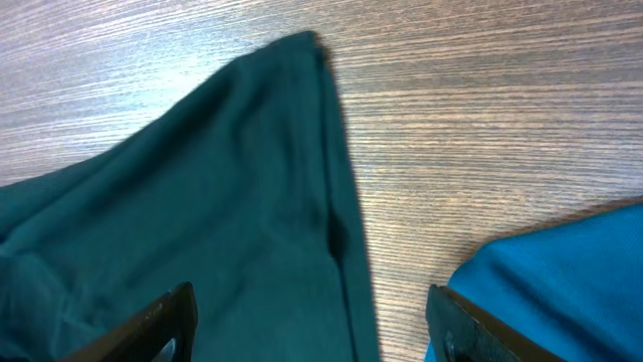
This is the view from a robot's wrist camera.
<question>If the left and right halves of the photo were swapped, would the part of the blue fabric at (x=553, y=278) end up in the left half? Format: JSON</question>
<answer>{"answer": "yes"}</answer>
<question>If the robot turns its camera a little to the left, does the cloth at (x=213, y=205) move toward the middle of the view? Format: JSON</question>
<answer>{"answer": "yes"}</answer>
